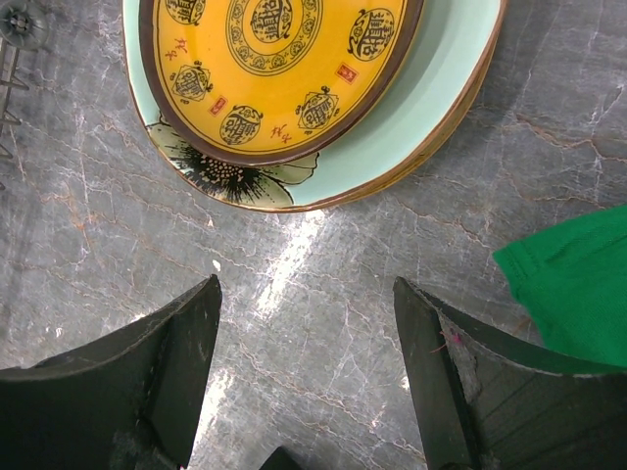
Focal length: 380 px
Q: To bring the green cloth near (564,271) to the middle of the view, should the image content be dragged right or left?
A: Left.
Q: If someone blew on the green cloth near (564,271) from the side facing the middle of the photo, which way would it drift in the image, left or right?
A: Right.
